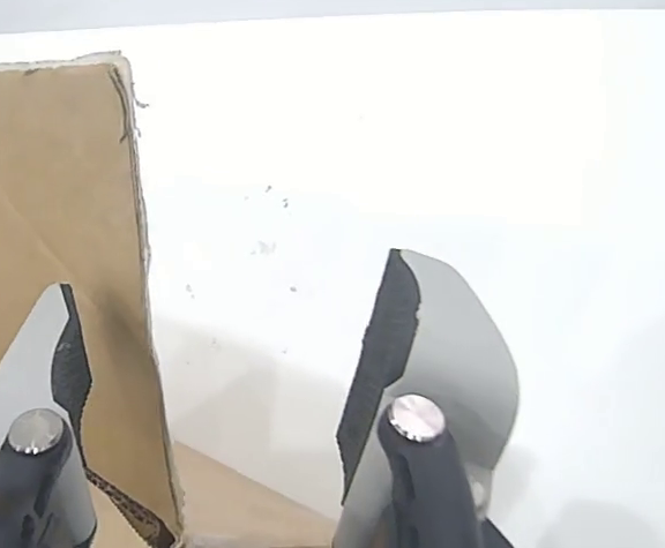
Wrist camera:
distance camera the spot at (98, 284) ~13.2 cm.
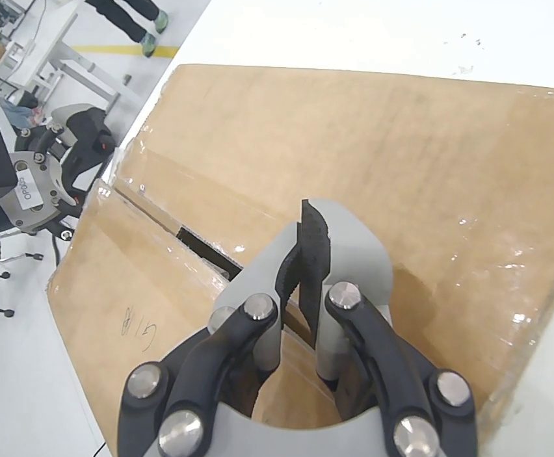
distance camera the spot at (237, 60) ~54.3 cm.
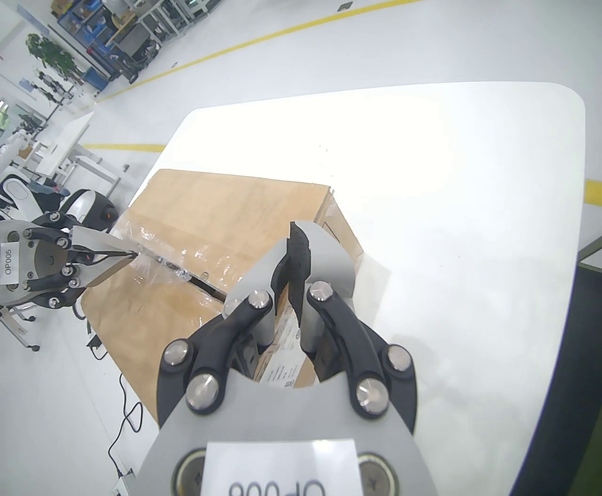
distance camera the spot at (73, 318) ~174.3 cm.
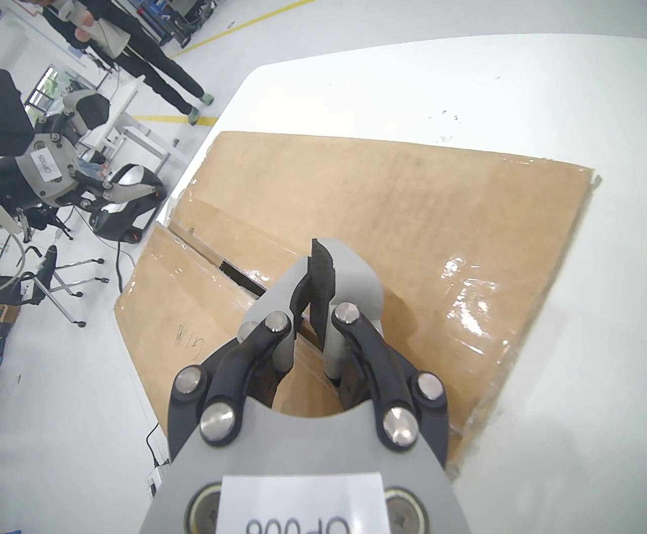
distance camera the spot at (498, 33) ~97.5 cm.
